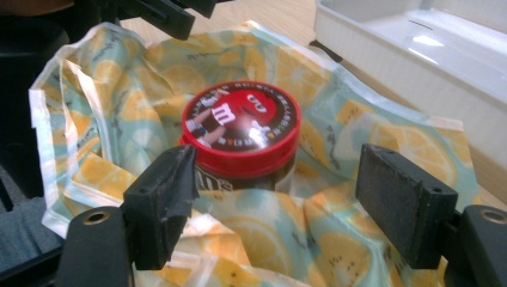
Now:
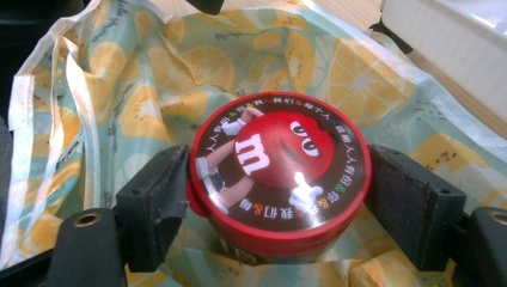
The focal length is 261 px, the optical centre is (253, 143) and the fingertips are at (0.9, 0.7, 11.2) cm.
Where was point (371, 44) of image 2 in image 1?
[301, 49]
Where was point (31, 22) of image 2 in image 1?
[28, 53]
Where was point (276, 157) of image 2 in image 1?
[239, 114]
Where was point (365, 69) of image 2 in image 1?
[298, 65]
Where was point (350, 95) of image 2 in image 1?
[291, 84]
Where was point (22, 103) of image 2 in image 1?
[39, 108]
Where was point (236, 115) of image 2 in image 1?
[210, 95]
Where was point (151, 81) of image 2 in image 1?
[141, 88]
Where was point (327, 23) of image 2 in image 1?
[269, 37]
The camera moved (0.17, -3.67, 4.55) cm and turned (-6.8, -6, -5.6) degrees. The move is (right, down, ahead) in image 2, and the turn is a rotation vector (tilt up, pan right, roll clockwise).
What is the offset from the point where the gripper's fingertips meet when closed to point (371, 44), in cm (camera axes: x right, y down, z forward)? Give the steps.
In image 1: (301, 49)
Lens distortion: small
With the camera's turn undone = (301, 49) rotated by (6.8, 6, 5.6) degrees = (345, 16)
Parallax in y = 16 - 44 = -28 px
Pixels from centre = 16 - 143 = -127 px
Depth = (focal length × move down - pixels from centre × move ahead) / parallax = (261 × (-3.67) - (-127) × 4.55) / (-28) = (-957.87 - (-577.85)) / (-28) = -380.02 / (-28) = 13.6 cm
Right of the camera = (x - centre x) × depth / focal length = (371 - 253) × 13.6 / 261 = 6.1 cm
Down from the camera = (y - centre y) × depth / focal length = (44 - 143) × 13.6 / 261 = -5.2 cm
Offset = (right, down, depth) - fingertips = (6.1, -5.2, 13.6) - (0.9, 0.7, 11.2) = (5.2, -5.9, 2.4) cm
If I closed now, would that point be between the fingertips? no
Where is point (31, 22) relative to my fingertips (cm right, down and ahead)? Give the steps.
In image 1: (28, 53)
Lens distortion: small
With the camera's turn undone = (28, 53) rotated by (6.8, 6, 5.6) degrees = (73, 5)
Parallax in x = 73 - 31 = 42 px
Pixels from centre = 73 - 253 = -180 px
Depth = (focal length × move right - pixels from centre × move ahead) / parallax = (261 × 0.17 - (-180) × 4.55) / 42 = (44.37 - (-819)) / 42 = 863.37 / 42 = 20.6 cm
Right of the camera ≈ -17.7 cm
Down from the camera ≈ -9.6 cm
Offset = (right, down, depth) - fingertips = (-17.7, -9.6, 20.6) - (0.9, 0.7, 11.2) = (-18.6, -10.3, 9.4) cm
If I closed now, would that point be between the fingertips? no
